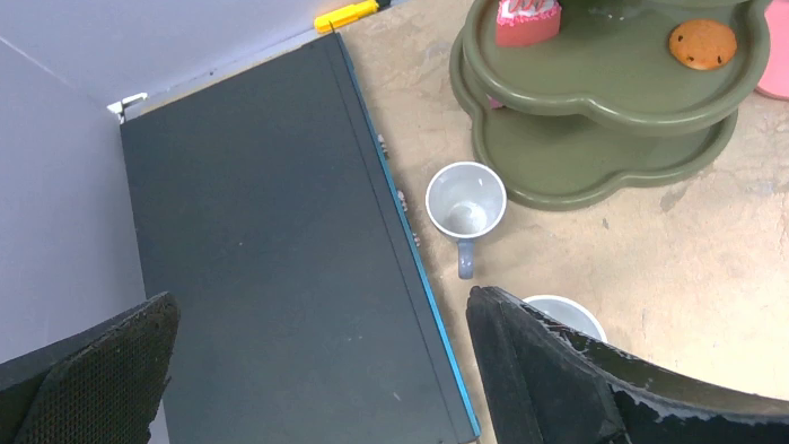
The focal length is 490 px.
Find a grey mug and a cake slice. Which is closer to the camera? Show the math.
Grey mug: pixel (466, 201), depth ≈ 45.5 cm
Cake slice: pixel (528, 9), depth ≈ 36.5 cm
Depths: 36.5 < 45.5
Closer to the camera: cake slice
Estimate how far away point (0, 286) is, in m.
0.425
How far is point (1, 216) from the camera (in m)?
0.451
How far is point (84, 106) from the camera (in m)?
0.625
